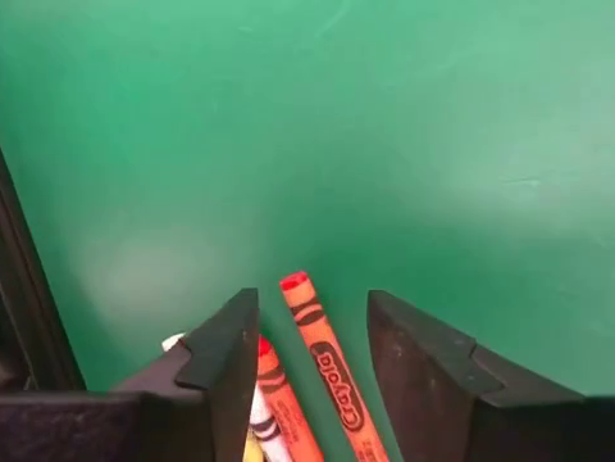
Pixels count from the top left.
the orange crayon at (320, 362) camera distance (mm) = 115
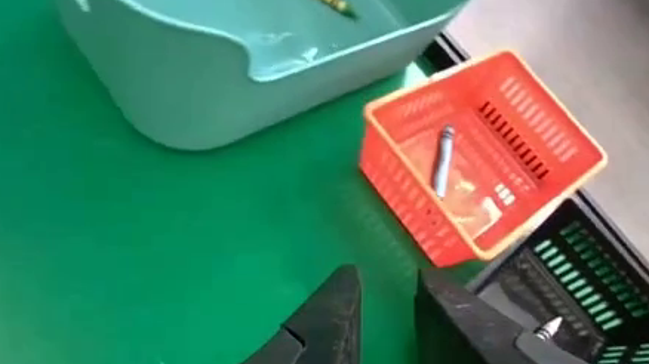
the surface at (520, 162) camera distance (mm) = 373
